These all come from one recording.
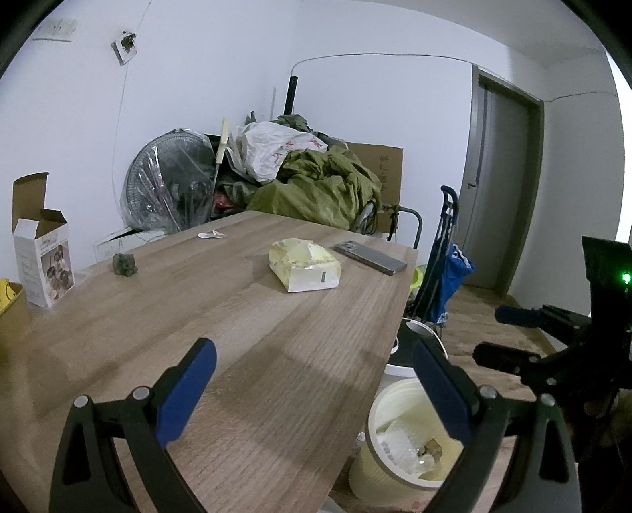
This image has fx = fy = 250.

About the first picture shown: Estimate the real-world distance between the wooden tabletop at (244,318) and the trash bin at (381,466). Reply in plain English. 11.8 inches
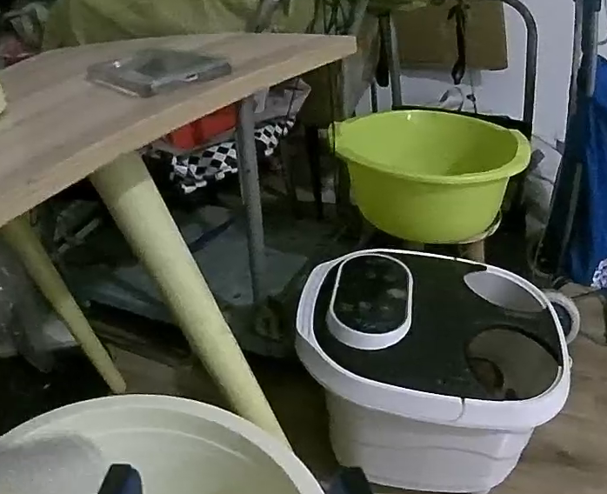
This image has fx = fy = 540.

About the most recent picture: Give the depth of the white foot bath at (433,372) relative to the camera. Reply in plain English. About 27.2 inches from the camera.
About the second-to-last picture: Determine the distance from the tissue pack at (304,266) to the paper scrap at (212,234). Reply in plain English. It's about 13.7 inches.
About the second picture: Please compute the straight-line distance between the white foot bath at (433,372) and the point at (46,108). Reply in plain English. Just about 22.3 inches.
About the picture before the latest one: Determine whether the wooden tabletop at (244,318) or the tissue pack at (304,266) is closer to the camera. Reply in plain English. The wooden tabletop is nearer.
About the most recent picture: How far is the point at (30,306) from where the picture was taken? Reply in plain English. The depth is 43.5 inches.
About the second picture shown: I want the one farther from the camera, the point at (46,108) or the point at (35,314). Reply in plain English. The point at (35,314), I'd say.
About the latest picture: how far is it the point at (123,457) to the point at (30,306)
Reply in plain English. Estimated: 36.6 inches.
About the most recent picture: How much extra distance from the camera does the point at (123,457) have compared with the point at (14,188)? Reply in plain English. 2.1 inches, approximately.
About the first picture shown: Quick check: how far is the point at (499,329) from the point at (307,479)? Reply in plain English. That's roughly 85.7 inches.
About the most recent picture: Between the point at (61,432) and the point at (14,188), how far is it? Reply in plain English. 6.3 inches
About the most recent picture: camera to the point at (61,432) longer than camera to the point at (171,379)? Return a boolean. false
